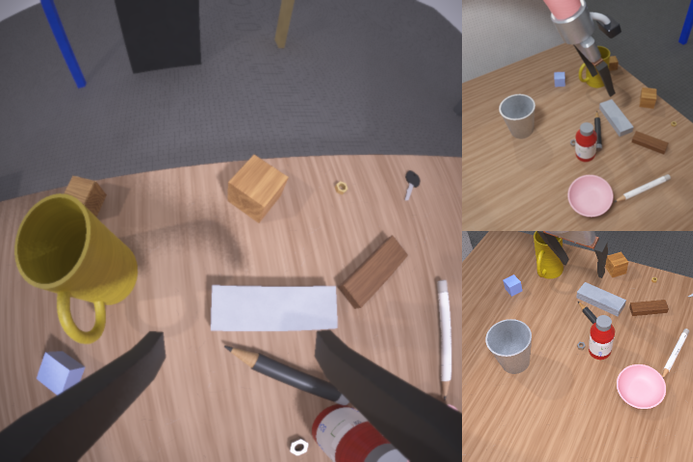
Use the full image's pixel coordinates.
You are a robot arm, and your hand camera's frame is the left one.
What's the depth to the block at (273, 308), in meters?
The depth is 0.228 m.

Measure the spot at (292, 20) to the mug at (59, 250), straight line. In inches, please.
Best guess: 102.8 in.

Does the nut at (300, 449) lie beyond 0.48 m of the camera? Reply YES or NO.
NO

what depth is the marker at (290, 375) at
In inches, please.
The camera is 8.3 in from the marker at (290, 375).

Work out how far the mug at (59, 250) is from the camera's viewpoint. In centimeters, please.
It's roughly 21.1 cm from the lens.

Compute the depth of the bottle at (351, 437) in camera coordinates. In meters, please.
Its depth is about 0.144 m.

